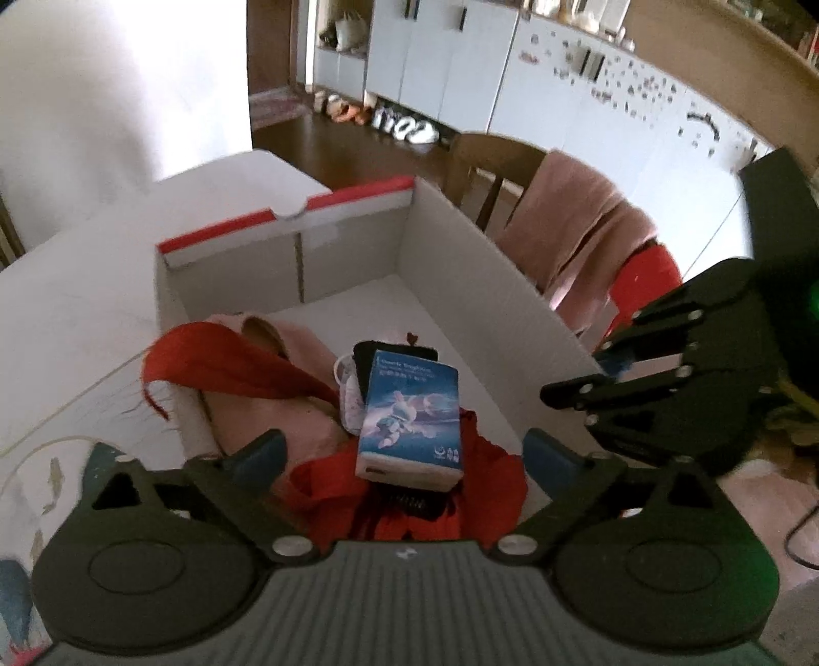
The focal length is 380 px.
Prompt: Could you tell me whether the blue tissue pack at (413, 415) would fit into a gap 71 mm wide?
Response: Yes.

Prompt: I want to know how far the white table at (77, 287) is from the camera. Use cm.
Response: Roughly 31.3 cm.

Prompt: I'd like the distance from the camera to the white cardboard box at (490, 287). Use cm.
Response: Roughly 27.1 cm.

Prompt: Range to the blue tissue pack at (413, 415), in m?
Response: Roughly 0.195 m.

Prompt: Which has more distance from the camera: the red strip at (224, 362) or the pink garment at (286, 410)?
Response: The pink garment.

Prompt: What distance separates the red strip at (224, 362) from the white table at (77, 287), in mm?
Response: Roughly 308 mm.

